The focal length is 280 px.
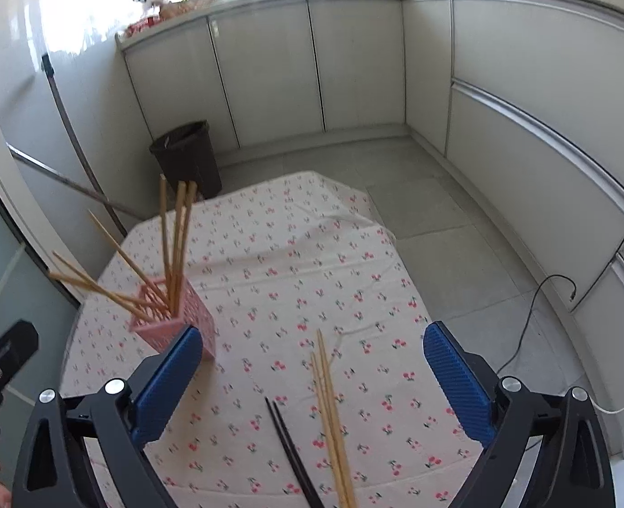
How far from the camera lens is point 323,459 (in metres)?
0.237

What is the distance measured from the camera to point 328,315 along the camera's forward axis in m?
0.365

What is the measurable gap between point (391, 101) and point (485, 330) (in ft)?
3.445

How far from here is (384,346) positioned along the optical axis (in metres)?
0.322

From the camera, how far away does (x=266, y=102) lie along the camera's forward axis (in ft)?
3.491

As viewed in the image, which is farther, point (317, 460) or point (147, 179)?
point (147, 179)

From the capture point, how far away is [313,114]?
1138 mm

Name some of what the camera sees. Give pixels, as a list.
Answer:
- cable (529,313)
- holder (182,323)

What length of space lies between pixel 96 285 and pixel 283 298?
0.251 metres

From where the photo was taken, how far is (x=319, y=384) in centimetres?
29.9

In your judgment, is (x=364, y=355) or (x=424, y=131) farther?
(x=424, y=131)

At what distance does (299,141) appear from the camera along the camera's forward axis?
1231 mm

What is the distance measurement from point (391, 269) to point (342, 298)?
88mm

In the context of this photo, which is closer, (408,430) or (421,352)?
(408,430)

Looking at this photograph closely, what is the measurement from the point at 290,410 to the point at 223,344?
0.433ft

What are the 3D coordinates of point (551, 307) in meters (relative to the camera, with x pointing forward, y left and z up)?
(0.544, -0.652, -0.148)

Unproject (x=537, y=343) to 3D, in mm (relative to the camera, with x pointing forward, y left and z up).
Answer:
(492, -552, -222)

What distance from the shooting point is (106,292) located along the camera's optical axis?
250 millimetres
